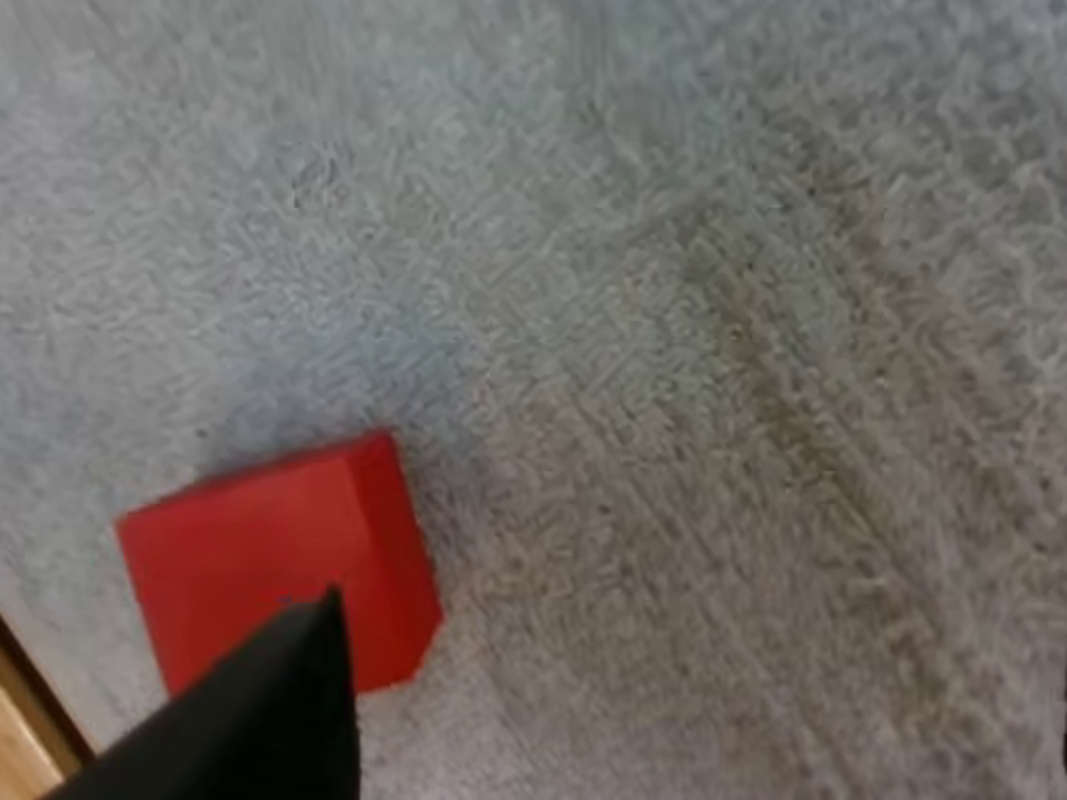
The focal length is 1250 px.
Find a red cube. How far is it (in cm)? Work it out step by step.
Location: (282, 564)
Edge pixels: (147, 626), (425, 545)
Apparent size = sqrt((425 - 147)^2 + (626 - 545)^2) = 290 px
True size ≈ 5.2 cm
Depth = focal length * true size / apparent size = 1250 * 5.2 / 290 = 22.4 cm
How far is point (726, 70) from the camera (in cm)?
24.4
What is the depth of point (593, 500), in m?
0.245
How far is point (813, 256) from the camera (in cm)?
24.6
